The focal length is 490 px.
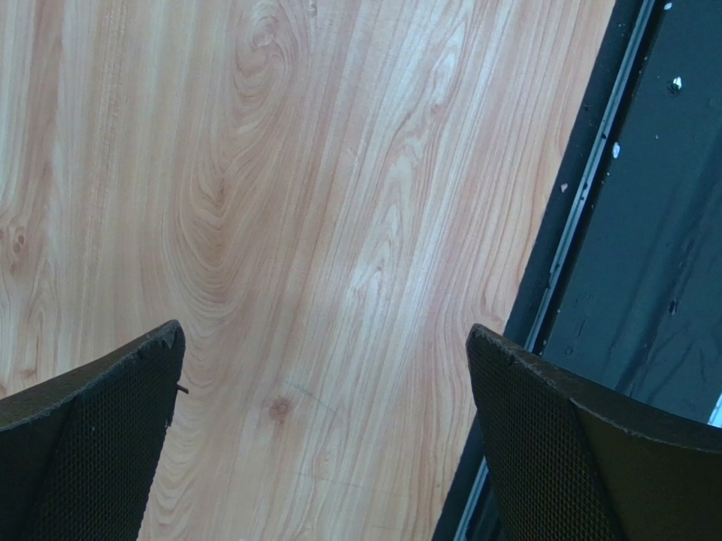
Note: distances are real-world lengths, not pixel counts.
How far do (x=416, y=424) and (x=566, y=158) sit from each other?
0.173m

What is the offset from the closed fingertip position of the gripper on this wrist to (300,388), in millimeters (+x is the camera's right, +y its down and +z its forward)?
(-24, 48, 132)

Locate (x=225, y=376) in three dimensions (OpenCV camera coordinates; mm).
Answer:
(-78, 60, 273)

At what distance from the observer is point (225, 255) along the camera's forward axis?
257mm

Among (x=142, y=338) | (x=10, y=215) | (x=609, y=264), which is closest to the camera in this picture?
(x=142, y=338)

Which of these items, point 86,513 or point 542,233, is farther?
point 542,233

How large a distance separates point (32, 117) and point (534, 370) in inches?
9.96

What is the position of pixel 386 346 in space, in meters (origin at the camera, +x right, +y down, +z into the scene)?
(0.014, 0.044, 0.282)

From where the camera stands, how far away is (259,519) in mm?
299

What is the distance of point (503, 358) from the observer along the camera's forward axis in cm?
11.9

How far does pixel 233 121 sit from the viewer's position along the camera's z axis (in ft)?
0.793

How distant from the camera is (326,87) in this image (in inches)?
9.60

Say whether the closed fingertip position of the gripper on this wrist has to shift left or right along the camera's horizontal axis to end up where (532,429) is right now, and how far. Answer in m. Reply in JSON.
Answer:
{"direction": "right", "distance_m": 0.047}

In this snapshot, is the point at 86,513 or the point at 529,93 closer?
the point at 86,513

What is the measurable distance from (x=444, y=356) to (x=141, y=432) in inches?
8.02

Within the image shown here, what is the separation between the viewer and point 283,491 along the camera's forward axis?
296 millimetres

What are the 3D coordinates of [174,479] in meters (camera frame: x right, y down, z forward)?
(-0.113, 0.126, 0.285)

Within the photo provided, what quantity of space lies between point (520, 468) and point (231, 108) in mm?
207

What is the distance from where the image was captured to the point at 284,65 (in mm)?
239

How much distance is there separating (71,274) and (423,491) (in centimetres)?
24.5

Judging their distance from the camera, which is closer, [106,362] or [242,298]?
[106,362]

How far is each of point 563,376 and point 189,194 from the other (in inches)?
7.98

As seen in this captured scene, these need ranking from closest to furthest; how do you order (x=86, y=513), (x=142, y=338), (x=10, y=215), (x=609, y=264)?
(x=86, y=513) < (x=142, y=338) < (x=10, y=215) < (x=609, y=264)

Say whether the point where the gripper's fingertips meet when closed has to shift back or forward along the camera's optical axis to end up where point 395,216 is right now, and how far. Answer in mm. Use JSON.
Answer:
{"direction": "forward", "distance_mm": 115}

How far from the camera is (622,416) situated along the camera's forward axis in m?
0.083

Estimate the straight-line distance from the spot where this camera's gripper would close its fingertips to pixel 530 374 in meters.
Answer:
0.064

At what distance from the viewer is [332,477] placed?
29.8 centimetres
